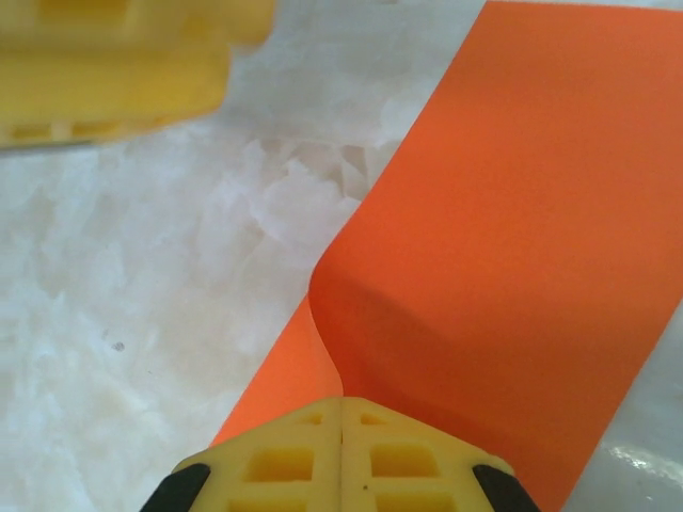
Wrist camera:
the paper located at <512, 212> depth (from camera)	0.129 metres
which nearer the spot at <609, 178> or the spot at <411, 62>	the spot at <609, 178>
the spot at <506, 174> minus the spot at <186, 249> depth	-0.036 metres
